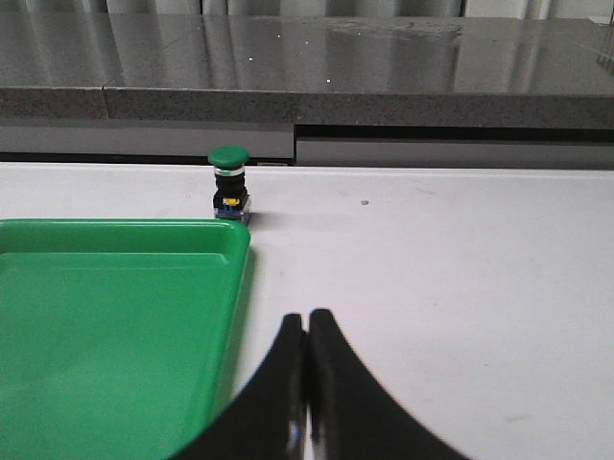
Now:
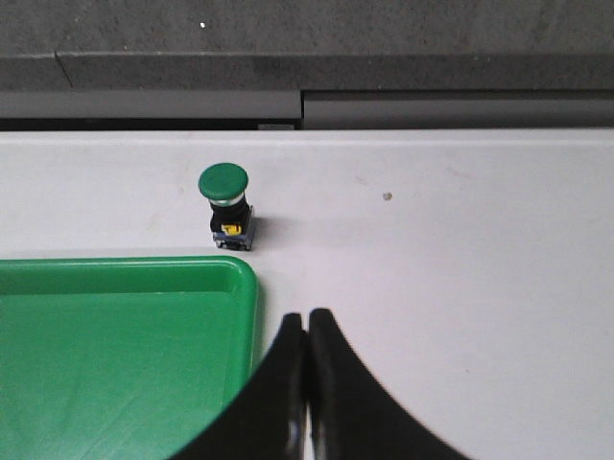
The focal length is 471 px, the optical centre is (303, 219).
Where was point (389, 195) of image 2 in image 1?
[366, 201]
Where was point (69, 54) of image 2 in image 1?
[113, 88]
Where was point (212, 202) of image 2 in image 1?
[216, 172]
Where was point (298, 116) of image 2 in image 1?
[291, 156]
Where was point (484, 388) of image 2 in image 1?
[451, 318]
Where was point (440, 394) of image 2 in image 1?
[412, 321]
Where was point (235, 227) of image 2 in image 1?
[234, 200]
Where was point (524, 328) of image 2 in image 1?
[485, 281]
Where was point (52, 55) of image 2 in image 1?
[100, 88]
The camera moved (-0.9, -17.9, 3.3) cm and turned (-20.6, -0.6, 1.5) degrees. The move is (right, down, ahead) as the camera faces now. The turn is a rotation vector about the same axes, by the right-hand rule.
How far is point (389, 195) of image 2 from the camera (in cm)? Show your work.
In image 1: (366, 201)
Lens distortion: small
Corrected for the turn = (366, 201) rotated by (20.6, 0.6, -1.5) degrees = (374, 19)
Parallax in y = 19 - 195 = -176 px
Pixels from centre = 19 - 219 = -200 px
Depth = (focal length * move down - pixels from centre * move ahead) / parallax = (471 * (-17.9) - (-200) * 3.3) / (-176) = (-8430.9 - (-660)) / (-176) = -7770.9 / (-176) = 44.2 cm
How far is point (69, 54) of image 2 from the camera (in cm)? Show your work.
In image 1: (113, 88)
Lens distortion: small
Corrected for the turn = (113, 88) rotated by (20.6, 0.6, -1.5) degrees = (77, -117)
Parallax in y = -117 - 54 = -171 px
Pixels from centre = -117 - 219 = -336 px
Depth = (focal length * move down - pixels from centre * move ahead) / parallax = (471 * (-17.9) - (-336) * 3.3) / (-171) = (-8430.9 - (-1108.8)) / (-171) = -7322.1 / (-171) = 42.8 cm
